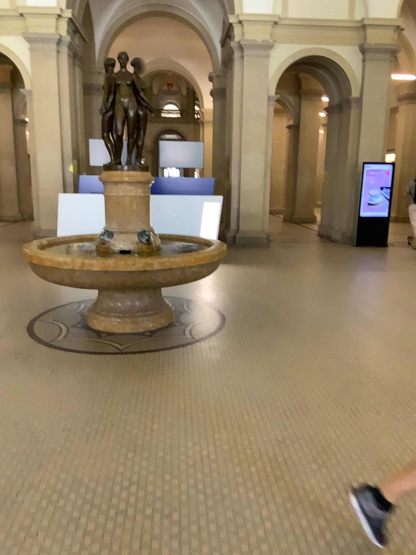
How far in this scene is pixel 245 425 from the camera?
2768mm

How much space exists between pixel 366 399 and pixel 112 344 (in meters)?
2.13

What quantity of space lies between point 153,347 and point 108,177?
1.62m

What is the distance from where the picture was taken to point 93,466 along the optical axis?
2.36 metres

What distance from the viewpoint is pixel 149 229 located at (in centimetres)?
463

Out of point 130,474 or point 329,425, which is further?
point 329,425

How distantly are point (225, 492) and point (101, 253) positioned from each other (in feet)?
9.09

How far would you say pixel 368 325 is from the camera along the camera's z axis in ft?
15.3

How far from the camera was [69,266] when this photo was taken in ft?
12.8

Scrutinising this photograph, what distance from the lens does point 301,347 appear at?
4.06m

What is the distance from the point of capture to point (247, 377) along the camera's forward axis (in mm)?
3443

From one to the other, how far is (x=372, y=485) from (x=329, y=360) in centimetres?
163

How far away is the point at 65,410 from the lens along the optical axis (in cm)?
292

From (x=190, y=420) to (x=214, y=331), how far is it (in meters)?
1.66

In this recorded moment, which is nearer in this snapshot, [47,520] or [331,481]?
[47,520]

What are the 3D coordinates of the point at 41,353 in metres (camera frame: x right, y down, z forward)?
(-1.40, 0.65, 3.86)

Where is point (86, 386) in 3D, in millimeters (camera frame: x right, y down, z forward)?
(-863, 777, 3264)

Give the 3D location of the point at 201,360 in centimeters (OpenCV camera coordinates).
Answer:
(-6, 68, 377)

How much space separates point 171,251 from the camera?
4.45 m

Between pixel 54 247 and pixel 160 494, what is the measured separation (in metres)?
3.12

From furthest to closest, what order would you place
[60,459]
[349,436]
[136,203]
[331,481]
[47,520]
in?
1. [136,203]
2. [349,436]
3. [60,459]
4. [331,481]
5. [47,520]

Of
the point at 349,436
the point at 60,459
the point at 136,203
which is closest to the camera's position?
the point at 60,459
